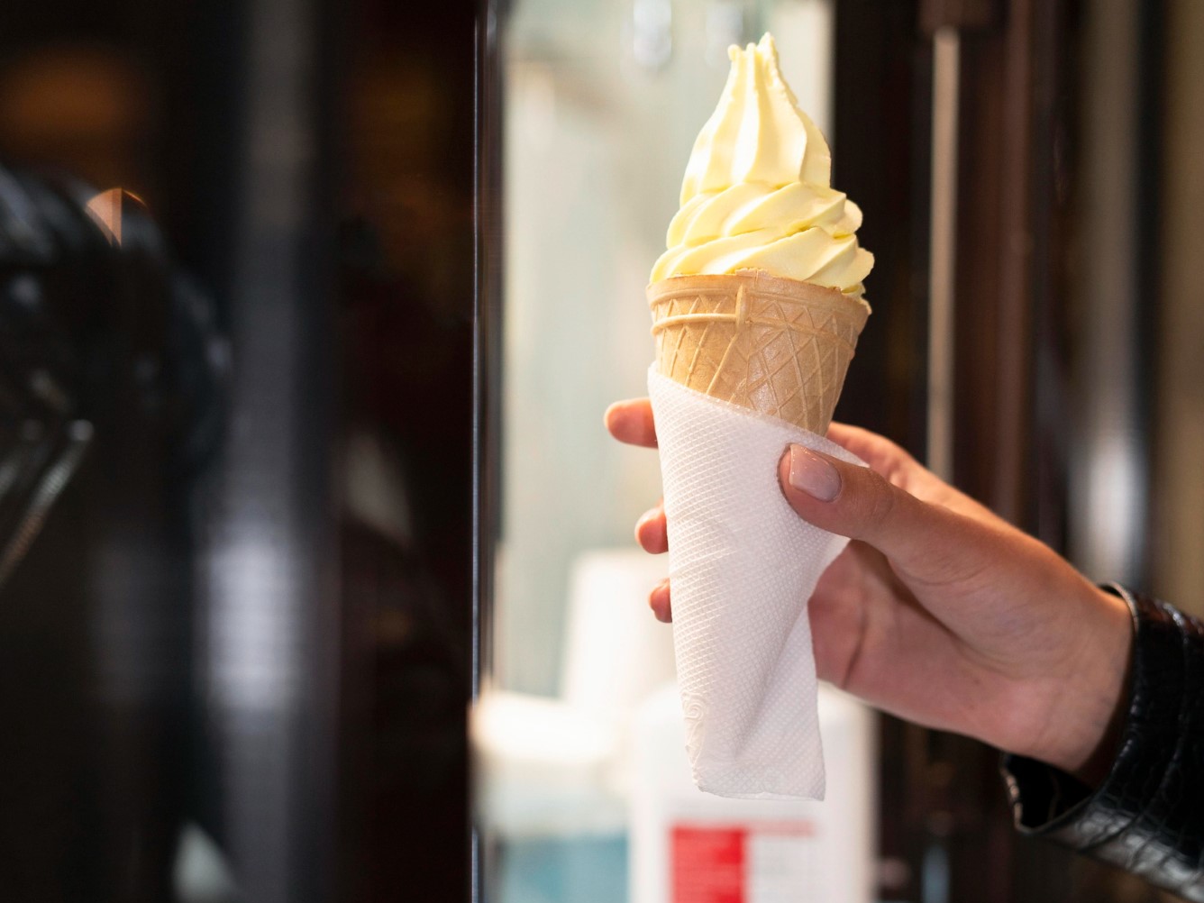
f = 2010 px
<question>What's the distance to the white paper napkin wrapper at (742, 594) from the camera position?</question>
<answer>Around 557 millimetres</answer>
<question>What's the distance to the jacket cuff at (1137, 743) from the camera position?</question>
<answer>Around 669 millimetres</answer>
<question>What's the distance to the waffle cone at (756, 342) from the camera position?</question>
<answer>Around 561 millimetres</answer>
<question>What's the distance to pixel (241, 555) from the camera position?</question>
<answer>Around 548 millimetres</answer>
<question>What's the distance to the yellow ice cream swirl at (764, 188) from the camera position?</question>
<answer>Around 570 millimetres</answer>
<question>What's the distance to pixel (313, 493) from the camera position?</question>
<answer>Around 572 millimetres</answer>
